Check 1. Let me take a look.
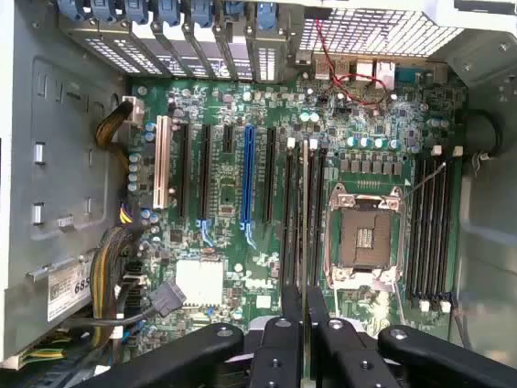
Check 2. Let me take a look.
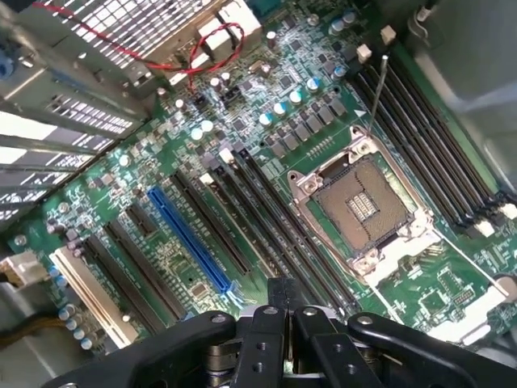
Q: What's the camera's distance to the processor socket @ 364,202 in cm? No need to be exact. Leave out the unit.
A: 23
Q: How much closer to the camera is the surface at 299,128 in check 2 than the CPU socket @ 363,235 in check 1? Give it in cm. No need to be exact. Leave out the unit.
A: 12
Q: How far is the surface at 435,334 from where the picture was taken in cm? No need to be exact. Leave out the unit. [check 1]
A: 35
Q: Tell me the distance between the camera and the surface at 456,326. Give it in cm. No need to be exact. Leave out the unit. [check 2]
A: 19
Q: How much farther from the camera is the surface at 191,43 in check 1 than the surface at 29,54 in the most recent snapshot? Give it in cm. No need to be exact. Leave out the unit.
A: 13
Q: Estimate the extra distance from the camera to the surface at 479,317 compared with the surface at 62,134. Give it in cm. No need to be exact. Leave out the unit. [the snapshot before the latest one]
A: 6
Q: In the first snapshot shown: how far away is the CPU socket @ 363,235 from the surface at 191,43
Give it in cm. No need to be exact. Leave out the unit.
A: 23
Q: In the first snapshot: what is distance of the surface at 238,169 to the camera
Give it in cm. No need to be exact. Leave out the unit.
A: 34
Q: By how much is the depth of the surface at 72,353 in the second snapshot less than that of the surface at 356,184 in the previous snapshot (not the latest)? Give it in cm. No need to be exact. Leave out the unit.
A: 11
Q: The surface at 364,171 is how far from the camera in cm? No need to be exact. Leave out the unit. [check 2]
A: 23
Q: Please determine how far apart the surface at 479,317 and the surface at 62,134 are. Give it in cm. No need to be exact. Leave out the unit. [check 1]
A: 37
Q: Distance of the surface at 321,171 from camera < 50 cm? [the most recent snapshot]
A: yep
